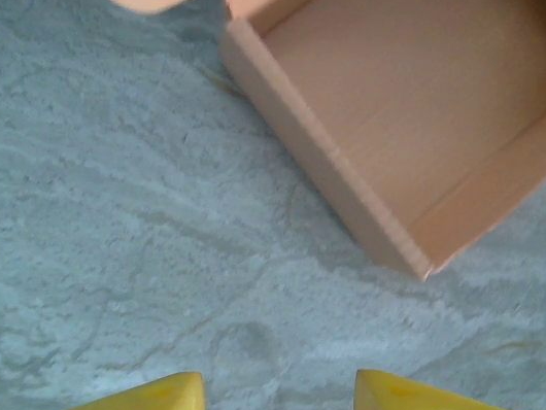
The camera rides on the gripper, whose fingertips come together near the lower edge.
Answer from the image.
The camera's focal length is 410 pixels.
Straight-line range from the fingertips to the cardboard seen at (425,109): 135 mm.
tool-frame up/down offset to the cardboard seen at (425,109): Up by 49 mm.
